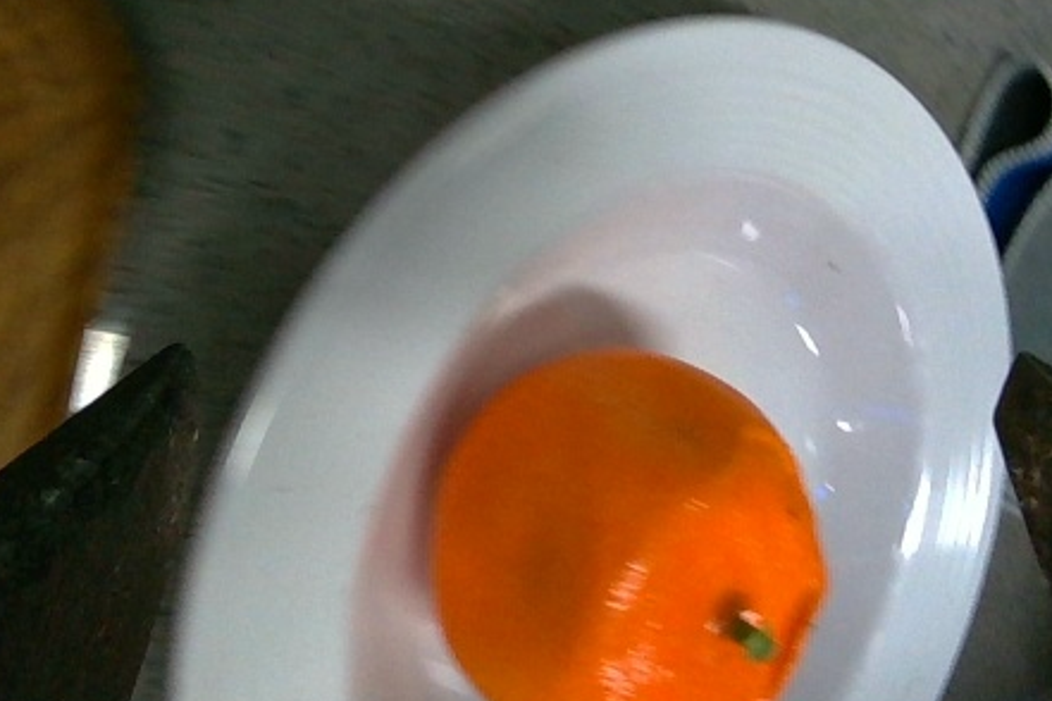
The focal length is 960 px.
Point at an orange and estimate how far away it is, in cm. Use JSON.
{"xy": [628, 559], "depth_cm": 14.3}
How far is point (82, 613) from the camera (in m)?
0.08
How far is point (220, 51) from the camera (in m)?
0.15
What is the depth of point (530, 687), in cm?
14.6
